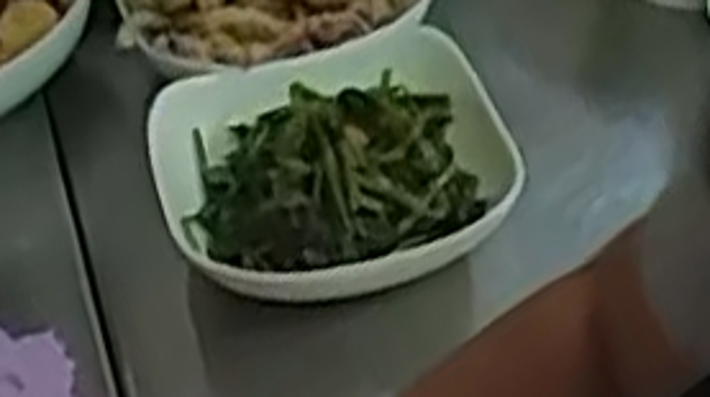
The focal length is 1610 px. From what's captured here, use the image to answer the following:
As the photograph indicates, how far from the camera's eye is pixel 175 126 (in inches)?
28.53

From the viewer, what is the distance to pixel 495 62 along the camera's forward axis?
858mm

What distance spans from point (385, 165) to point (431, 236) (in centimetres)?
3.7

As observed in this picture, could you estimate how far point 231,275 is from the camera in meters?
0.638

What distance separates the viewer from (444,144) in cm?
72.0

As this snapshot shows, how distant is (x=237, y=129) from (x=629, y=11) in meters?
0.275

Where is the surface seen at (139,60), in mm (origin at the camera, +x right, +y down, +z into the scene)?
(-105, -68, 784)

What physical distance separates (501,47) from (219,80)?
0.619 ft

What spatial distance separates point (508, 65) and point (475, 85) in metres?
0.131

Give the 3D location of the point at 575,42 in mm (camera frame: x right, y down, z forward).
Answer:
(121, -86, 888)

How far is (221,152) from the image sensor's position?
73.1 centimetres

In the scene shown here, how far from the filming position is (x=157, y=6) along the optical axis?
789 mm

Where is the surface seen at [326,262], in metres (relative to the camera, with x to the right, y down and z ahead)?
(-0.012, 0.026, 0.658)

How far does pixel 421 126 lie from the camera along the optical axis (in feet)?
2.343

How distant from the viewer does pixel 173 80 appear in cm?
73.4

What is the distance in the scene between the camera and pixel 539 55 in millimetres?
873

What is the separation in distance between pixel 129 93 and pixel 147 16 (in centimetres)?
3.9
